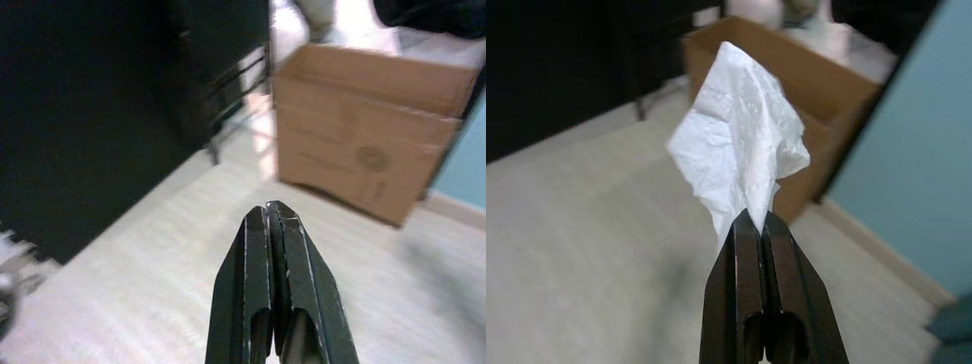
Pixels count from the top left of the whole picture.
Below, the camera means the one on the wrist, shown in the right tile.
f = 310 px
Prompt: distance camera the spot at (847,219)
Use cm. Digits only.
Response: 89.1

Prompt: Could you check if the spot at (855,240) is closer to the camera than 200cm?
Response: yes

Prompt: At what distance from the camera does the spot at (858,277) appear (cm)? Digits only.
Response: 87.8

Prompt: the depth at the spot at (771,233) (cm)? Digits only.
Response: 8.2

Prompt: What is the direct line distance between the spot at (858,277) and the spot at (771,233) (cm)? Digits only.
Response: 91.4

